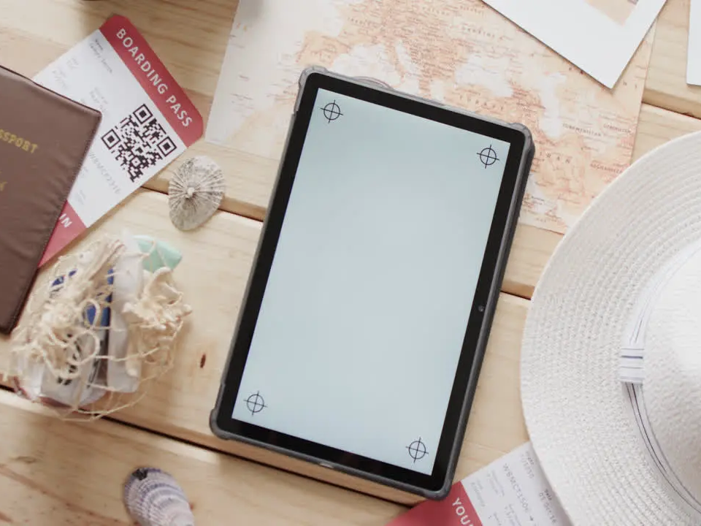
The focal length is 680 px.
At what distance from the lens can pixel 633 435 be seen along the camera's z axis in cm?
58

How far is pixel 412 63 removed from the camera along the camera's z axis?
0.64 meters

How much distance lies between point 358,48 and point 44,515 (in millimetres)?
510

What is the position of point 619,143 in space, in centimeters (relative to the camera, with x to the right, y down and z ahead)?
(25, -11, 64)

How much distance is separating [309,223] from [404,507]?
0.27m

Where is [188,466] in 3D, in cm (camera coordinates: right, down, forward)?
(-15, 18, 61)

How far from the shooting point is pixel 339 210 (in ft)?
1.94

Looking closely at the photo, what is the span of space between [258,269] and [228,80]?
19 centimetres

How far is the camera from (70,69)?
632mm

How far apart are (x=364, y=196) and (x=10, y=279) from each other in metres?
0.32

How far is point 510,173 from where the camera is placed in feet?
1.94

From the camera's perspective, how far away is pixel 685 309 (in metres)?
0.51

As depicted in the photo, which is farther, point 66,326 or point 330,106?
point 330,106

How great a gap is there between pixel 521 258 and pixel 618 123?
0.52 ft

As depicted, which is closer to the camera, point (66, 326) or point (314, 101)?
point (66, 326)

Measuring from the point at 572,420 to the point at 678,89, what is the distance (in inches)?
13.0

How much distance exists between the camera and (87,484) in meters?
0.61

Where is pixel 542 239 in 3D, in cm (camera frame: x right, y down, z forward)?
(18, -2, 63)

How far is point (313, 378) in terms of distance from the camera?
0.59m

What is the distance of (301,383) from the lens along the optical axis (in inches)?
23.1
